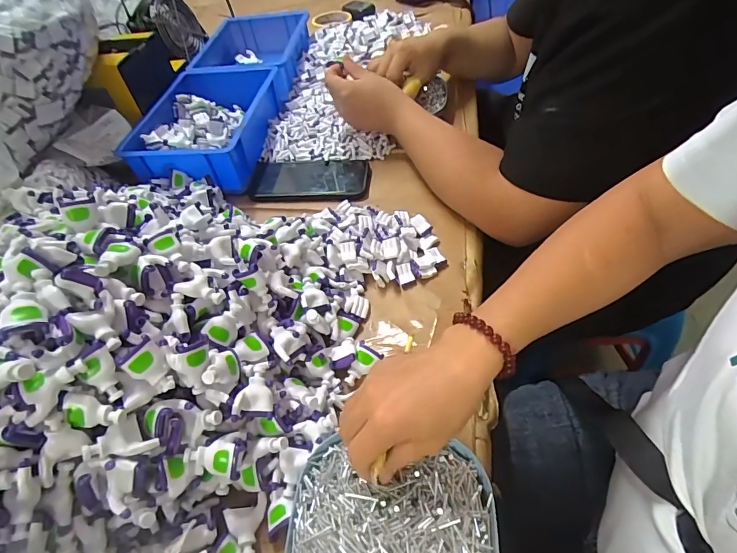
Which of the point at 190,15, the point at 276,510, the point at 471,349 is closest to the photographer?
the point at 471,349

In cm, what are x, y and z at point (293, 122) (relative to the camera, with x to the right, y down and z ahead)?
(-12.5, -25.6, 71.6)

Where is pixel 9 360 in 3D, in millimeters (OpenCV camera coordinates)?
(-230, 54, 276)

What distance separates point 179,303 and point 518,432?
33.4 cm

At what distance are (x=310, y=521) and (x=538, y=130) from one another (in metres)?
0.41

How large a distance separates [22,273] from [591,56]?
19.63 inches

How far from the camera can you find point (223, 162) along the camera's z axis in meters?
0.61

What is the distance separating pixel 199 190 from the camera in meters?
0.59

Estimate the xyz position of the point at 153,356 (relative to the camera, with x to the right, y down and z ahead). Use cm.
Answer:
(-15.6, 5.8, 31.4)

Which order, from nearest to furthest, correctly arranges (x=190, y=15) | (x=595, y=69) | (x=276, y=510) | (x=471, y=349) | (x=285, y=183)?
(x=471, y=349) < (x=276, y=510) < (x=595, y=69) < (x=285, y=183) < (x=190, y=15)

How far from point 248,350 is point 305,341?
0.05 meters

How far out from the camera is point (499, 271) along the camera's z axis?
52.4 centimetres

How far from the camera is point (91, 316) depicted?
0.31 m

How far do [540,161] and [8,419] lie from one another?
48.8cm

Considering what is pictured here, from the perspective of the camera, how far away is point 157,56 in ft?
2.49

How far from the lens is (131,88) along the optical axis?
690 mm

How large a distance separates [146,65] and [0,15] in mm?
225

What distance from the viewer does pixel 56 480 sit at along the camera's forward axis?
0.28 meters

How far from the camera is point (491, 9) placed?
138.6 centimetres

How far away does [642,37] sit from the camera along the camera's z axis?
1.157 ft

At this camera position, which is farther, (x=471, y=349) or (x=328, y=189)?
(x=328, y=189)

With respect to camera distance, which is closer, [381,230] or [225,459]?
[225,459]

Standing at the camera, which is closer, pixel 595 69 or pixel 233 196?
pixel 595 69
